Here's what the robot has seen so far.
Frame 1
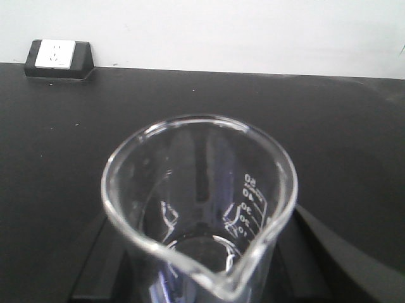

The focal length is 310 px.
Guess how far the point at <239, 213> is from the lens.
123 millimeters.
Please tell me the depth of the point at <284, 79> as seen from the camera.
843 millimeters.
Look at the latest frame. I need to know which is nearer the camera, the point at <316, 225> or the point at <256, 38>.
The point at <316, 225>.
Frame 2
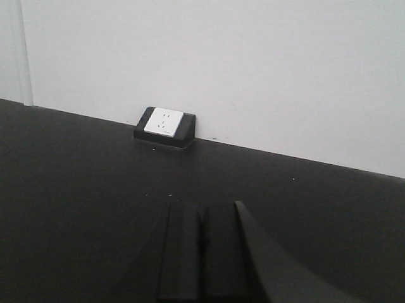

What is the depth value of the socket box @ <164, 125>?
821 millimeters.
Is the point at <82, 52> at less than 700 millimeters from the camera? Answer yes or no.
No.
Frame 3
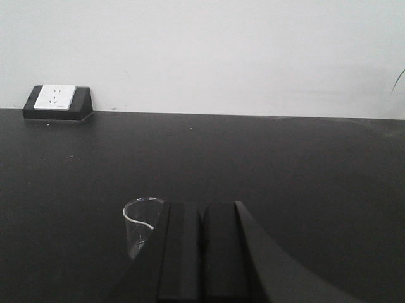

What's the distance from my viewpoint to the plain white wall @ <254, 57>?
816 millimeters.
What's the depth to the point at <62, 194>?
465 millimeters.
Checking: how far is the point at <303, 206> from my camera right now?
456 millimeters.
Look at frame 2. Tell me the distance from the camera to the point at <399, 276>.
451 millimeters.
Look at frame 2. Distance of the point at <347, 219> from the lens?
574 millimeters.
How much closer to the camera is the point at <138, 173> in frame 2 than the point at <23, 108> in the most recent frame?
126 millimeters.
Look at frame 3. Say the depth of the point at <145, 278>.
76 millimeters.
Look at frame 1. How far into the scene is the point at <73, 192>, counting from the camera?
452 millimeters.
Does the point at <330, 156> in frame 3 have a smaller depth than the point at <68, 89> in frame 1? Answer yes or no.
Yes.
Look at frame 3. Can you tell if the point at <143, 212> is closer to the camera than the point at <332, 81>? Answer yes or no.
Yes.
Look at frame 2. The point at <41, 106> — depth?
1008 millimeters.
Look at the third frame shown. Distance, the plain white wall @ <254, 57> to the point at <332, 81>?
224 millimeters.
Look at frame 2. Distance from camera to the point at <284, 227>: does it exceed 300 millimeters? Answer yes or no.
Yes.
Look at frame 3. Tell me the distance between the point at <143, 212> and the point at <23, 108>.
549 millimeters.
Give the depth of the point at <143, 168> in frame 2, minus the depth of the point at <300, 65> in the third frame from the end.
-171 millimeters.
